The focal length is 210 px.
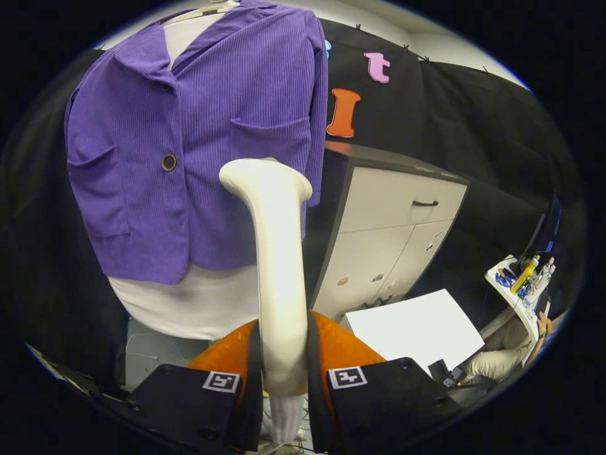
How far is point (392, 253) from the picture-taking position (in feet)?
1.777

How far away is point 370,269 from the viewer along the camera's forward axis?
547 millimetres

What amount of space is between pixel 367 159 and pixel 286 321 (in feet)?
1.050

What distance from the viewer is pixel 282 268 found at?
0.123m

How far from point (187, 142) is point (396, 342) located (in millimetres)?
749

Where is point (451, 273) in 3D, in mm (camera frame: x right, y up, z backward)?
(1080, -358, -1176)

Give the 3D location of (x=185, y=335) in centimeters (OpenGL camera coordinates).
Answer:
(-24.7, -26.4, -32.9)

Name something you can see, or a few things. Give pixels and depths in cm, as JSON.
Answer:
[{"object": "white sheet", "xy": [420, 328], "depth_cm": 55.4}, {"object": "jacket", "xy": [193, 145], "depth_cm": 21.4}, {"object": "button", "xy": [168, 163], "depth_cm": 20.6}, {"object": "steamer", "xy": [276, 252], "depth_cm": 12.7}, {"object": "cabinet", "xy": [394, 234], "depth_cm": 48.8}, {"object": "white mannequin", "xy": [193, 303], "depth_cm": 30.7}]

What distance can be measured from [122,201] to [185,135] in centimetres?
13.6

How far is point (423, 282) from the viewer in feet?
4.178

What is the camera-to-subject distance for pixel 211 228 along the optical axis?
0.266 m

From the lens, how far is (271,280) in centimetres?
11.9

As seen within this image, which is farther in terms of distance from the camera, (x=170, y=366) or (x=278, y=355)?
(x=278, y=355)

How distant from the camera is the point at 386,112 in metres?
0.990

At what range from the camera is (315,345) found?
92 millimetres

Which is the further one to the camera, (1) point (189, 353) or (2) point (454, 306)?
(1) point (189, 353)

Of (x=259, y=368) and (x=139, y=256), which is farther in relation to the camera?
(x=139, y=256)

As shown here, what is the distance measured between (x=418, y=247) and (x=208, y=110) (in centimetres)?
67.6
